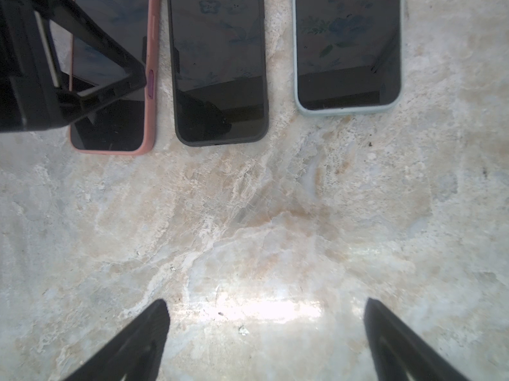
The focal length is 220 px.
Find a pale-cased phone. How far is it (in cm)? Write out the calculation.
Pixel: (348, 53)
Opposite edges: (295, 55), (401, 55)
Span in pixels = 401 - 295 = 106 px
Physical span: about 7.0 cm
Depth = focal length * physical span / span in pixels = 220 * 7.0 / 106 = 14.5 cm
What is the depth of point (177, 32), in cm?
16.8
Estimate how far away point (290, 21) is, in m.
0.164
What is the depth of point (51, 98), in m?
0.097
